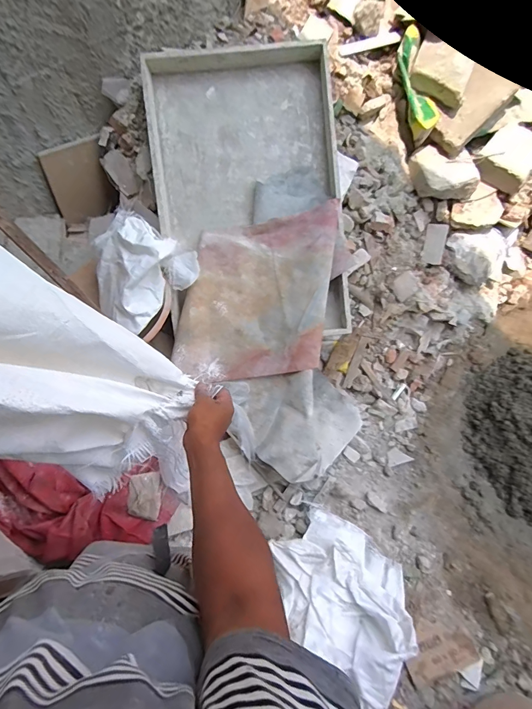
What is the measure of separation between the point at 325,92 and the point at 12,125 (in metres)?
1.004

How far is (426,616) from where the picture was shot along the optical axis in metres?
1.212

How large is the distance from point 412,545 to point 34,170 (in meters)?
1.837

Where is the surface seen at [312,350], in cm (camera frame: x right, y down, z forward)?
(15.2, -1.3, 122.4)

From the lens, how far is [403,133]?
4.757ft

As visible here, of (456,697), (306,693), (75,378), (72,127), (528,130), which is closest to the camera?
(306,693)

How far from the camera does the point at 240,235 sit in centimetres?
130.3

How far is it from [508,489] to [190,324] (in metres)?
1.359

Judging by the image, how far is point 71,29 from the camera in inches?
43.53

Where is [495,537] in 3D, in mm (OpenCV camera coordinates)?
(836, 669, 1358)

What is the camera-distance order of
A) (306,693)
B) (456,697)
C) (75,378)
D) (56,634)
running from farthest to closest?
1. (456,697)
2. (75,378)
3. (56,634)
4. (306,693)

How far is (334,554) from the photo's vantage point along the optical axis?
1.173m

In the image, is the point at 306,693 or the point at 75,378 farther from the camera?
the point at 75,378

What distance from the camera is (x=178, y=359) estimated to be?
4.013ft

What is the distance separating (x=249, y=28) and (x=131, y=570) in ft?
5.694

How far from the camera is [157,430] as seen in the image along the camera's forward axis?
1.880ft

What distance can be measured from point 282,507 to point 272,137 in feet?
4.242

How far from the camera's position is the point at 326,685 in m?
0.285

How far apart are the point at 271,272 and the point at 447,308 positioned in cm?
76.8

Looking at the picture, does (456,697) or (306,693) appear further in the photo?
(456,697)

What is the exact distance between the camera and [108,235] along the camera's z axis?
45.27 inches

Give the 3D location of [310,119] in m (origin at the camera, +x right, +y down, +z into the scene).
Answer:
(0.157, -0.828, 1.310)

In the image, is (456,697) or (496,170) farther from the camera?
(496,170)
